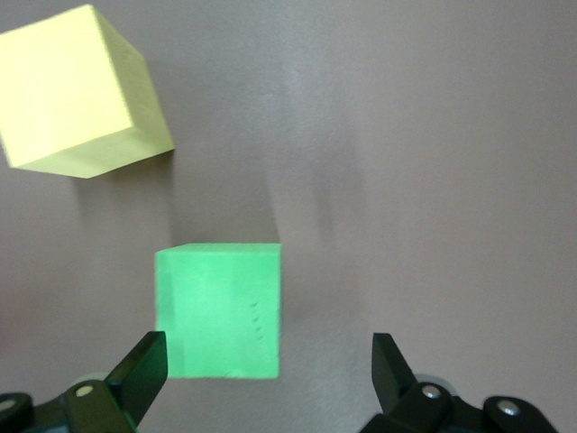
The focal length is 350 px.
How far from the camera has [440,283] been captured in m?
0.232

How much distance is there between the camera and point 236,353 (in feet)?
0.562

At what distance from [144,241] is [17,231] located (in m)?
0.083

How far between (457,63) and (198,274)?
0.208 metres

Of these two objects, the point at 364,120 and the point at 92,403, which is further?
the point at 364,120

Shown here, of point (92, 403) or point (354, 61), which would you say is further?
point (354, 61)

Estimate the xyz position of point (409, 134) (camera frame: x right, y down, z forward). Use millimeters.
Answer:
(77, -56, 227)

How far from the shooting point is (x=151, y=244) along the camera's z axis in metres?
0.227

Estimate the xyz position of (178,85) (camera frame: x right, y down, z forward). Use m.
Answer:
(-0.072, -0.087, 0.223)

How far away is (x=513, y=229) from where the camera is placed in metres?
0.231

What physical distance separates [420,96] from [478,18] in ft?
0.206

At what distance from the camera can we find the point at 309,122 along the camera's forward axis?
226mm

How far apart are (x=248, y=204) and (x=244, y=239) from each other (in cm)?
2.3

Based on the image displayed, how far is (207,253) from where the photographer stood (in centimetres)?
16.7

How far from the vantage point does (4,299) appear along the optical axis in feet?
0.742

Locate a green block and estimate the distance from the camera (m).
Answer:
(217, 309), 0.170 m

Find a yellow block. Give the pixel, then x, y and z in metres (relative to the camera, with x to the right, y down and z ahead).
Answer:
(80, 91), at (-0.098, -0.060, 0.161)

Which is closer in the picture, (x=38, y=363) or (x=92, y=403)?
(x=92, y=403)

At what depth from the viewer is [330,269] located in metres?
0.230
